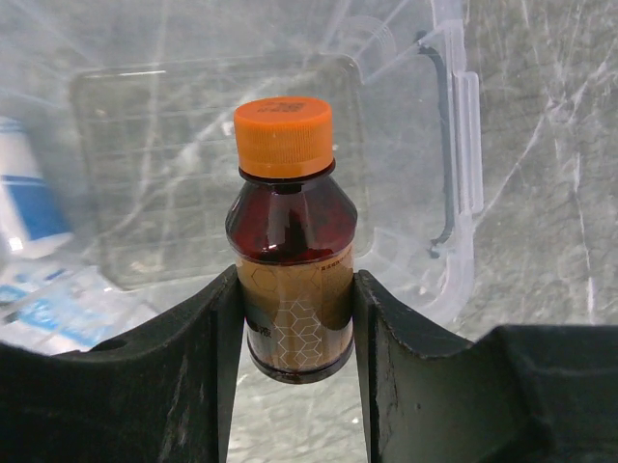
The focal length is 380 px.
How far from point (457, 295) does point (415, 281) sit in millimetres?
40

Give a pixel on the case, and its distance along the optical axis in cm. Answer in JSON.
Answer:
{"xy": [193, 144], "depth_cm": 26.1}

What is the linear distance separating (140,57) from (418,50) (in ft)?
0.637

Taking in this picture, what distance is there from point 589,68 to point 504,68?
3.00 inches

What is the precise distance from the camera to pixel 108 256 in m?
0.262

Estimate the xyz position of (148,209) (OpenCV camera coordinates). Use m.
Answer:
(-0.116, -0.013, 0.262)

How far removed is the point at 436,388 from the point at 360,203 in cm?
24.0

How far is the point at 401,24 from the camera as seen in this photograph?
27.2 cm

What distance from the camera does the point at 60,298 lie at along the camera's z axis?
0.243 m

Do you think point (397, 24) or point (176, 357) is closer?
point (176, 357)

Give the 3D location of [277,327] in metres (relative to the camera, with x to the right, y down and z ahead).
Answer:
(-0.013, 0.033, 0.127)

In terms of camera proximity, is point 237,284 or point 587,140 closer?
point 237,284

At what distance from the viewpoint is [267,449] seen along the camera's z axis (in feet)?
0.993

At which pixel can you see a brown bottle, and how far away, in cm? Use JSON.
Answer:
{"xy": [292, 232], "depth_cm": 11.0}

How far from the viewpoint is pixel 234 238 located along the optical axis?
0.117m

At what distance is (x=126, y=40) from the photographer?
0.245 meters

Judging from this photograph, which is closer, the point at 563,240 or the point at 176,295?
the point at 176,295

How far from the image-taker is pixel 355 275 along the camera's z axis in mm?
133

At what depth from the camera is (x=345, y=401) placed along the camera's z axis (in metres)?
0.308
